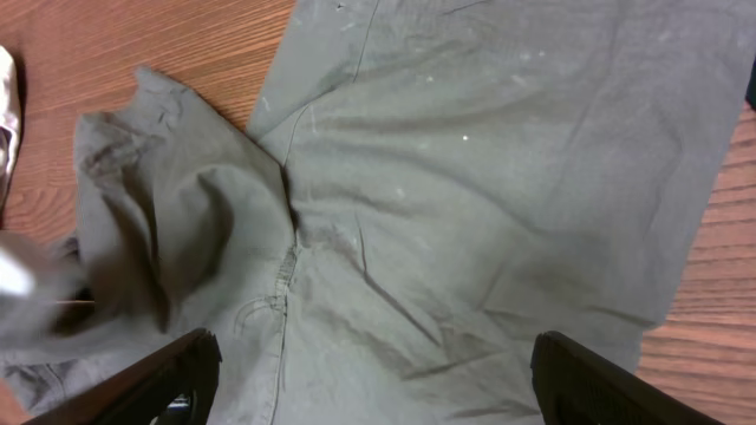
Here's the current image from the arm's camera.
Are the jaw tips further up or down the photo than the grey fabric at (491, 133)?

down

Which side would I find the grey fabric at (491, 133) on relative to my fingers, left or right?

right

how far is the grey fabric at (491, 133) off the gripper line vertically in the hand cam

0.013 meters up

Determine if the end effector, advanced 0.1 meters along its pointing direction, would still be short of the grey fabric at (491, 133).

yes

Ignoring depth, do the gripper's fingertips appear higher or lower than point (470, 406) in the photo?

higher

